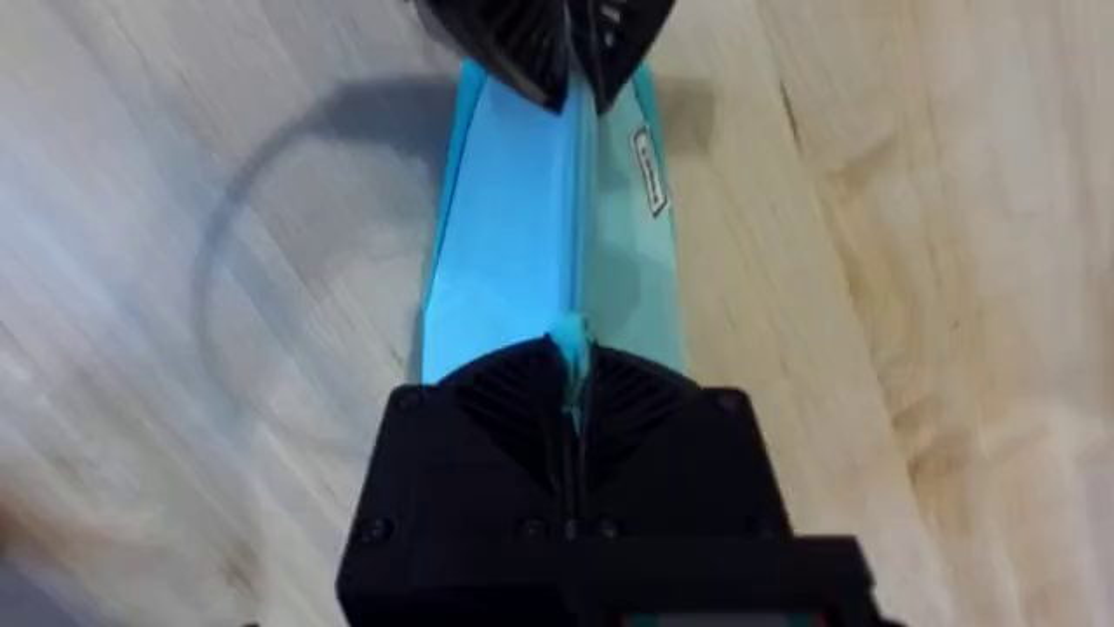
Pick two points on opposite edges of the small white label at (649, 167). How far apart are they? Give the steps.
True size ≈ 3.1 cm
Edge pixels: (638, 128), (661, 211)
Size in pixels = sqrt((661 - 638)^2 + (211 - 128)^2) = 86 px
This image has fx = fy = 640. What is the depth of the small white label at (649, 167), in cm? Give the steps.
Distance from the camera = focal length * true size / size in pixels = 640 * 3.1 / 86 = 23.1 cm
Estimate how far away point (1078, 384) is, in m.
0.37
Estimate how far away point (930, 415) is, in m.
0.36
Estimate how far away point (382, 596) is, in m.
0.10
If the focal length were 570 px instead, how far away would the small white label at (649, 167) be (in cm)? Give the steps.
Distance from the camera = focal length * true size / size in pixels = 570 * 3.1 / 86 = 20.5 cm
